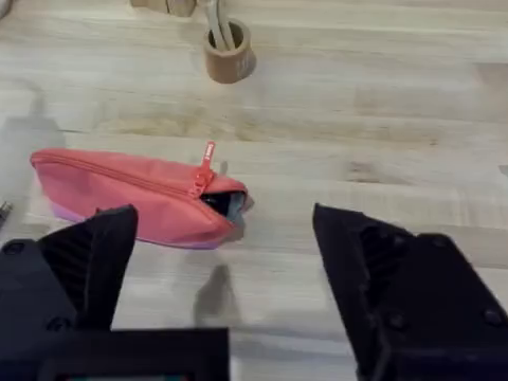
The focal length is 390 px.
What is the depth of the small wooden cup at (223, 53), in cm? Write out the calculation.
True size ≈ 5.5 cm
Endpoints: (206, 57), (250, 47)
Size in pixels = √((250 - 206)² + (57 - 47)²) = 45 px
Distance from the camera = focal length × true size / size in pixels = 390 × 5.5 / 45 = 47.7 cm
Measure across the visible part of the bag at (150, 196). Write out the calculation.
True size ≈ 22.6 cm
Endpoints: (52, 201), (247, 193)
Size in pixels = √((247 - 52)² + (201 - 193)²) = 195 px
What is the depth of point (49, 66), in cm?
53.6
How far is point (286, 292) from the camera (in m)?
0.422
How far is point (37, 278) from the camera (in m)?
0.123
